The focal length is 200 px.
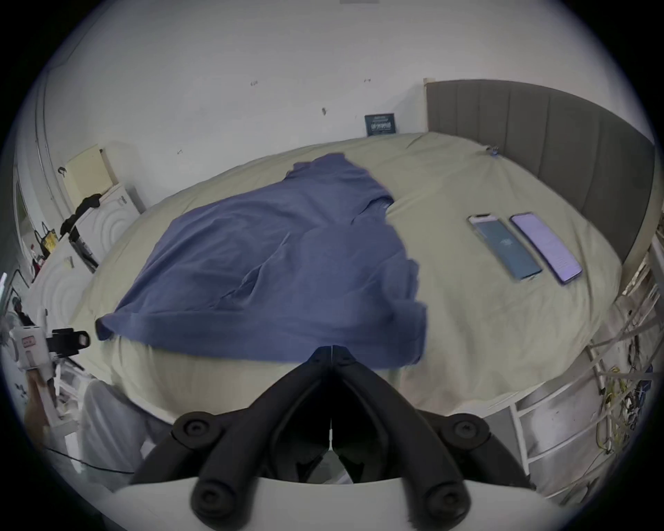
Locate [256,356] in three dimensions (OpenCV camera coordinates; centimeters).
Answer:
(-7.7, 9.2, 17.7)

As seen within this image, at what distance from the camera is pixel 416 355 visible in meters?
0.151

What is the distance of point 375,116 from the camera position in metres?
0.899

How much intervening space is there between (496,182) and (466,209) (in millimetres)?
184

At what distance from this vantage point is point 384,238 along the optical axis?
0.265 meters

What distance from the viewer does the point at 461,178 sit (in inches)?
14.10

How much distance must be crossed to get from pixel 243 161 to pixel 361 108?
77.7cm

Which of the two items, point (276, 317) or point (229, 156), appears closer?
point (276, 317)

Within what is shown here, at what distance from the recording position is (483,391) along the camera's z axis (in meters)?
0.114

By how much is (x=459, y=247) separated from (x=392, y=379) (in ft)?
0.651

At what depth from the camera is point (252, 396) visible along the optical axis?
0.502ft

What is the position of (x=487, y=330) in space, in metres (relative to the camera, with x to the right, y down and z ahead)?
(0.157, 0.066, 0.151)

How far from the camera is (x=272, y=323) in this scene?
0.196 metres

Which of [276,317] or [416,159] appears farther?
[416,159]

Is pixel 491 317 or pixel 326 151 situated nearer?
pixel 491 317

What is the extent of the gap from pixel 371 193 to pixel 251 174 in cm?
57.7

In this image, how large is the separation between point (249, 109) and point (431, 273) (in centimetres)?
124.0

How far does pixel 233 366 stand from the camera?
17.6 cm

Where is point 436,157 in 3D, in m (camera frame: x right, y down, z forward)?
(0.297, -0.310, 0.456)

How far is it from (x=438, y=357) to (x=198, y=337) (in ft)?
0.845

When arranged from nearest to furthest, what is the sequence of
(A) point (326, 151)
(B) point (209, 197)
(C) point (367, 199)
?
(C) point (367, 199), (B) point (209, 197), (A) point (326, 151)

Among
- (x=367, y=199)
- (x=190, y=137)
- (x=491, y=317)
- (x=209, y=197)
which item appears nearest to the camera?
(x=491, y=317)

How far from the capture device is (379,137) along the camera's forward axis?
0.813 metres
